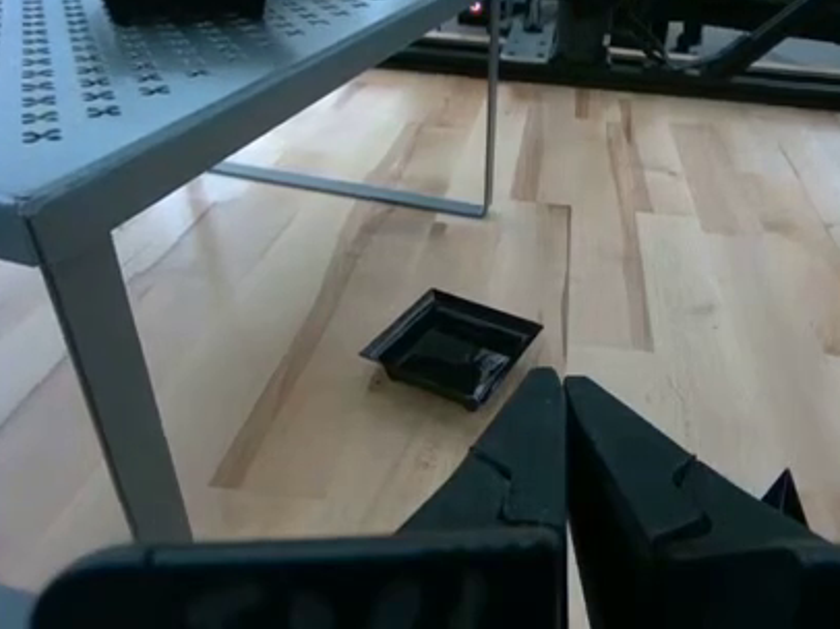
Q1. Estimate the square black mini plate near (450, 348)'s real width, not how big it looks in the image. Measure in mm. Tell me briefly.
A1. Just about 68 mm.

